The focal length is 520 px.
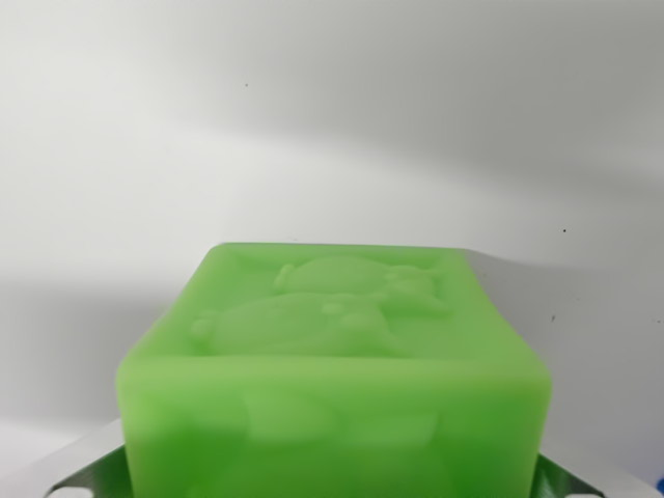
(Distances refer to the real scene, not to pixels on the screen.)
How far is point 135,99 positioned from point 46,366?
0.07 m

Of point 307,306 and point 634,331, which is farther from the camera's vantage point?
point 634,331

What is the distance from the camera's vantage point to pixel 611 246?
0.368 feet

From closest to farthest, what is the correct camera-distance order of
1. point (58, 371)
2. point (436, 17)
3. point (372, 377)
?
point (372, 377) → point (436, 17) → point (58, 371)

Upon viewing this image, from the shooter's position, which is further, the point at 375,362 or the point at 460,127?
the point at 460,127

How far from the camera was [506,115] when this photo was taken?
0.10m

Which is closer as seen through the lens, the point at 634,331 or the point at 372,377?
the point at 372,377

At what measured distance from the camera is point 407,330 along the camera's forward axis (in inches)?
3.10

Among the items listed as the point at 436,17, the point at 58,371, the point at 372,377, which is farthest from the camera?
the point at 58,371

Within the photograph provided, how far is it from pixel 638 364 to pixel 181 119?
0.11 m

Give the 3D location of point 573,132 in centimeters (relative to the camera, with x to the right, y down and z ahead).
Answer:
(4.6, -2.4, 10.5)

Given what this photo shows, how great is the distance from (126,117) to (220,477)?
0.07 meters

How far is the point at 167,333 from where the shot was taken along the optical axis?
7.4 centimetres

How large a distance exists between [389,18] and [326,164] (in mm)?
30

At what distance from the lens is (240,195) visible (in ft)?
0.36

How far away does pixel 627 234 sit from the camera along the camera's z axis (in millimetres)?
111

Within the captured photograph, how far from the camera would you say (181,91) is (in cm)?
10.4

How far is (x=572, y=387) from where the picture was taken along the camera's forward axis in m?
0.12

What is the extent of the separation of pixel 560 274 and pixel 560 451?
0.137 feet

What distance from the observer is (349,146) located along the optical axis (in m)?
0.11

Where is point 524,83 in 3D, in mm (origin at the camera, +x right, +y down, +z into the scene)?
(36, -32, 103)

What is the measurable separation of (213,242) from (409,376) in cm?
6.0

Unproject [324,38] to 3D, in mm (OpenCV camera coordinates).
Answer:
(-3, -40, 101)
